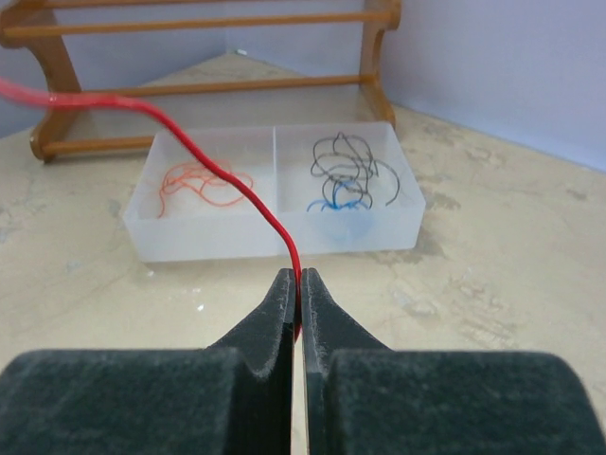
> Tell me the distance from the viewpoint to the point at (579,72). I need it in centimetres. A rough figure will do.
52
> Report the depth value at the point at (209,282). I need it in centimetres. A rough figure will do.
40
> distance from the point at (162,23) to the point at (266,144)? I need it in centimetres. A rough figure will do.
19
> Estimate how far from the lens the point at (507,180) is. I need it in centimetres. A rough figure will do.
52
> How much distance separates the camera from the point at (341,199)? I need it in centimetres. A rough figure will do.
48
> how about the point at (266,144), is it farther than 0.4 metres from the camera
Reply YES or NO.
YES
